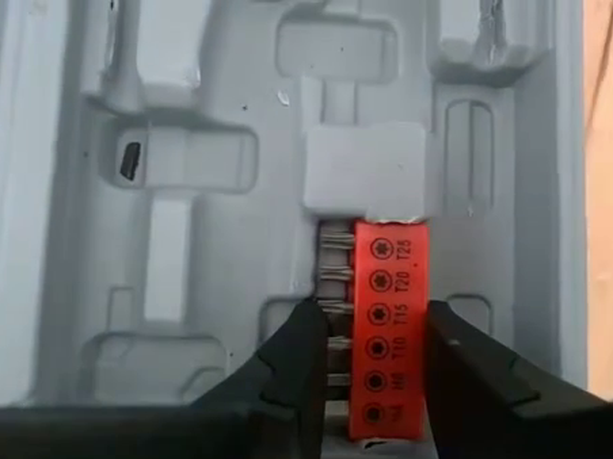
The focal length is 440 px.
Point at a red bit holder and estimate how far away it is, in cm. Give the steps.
Position in the image: (391, 255)
Opposite edges: (385, 437), (392, 223)
Apparent span = sqrt((392 - 385)**2 + (437 - 223)**2) = 214 px
True span ~ 4.5 cm
Distance = focal length * true span / apparent span = 440 * 4.5 / 214 = 9.3 cm
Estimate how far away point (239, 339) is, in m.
0.10
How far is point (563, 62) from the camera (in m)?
0.10
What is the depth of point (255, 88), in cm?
10.7
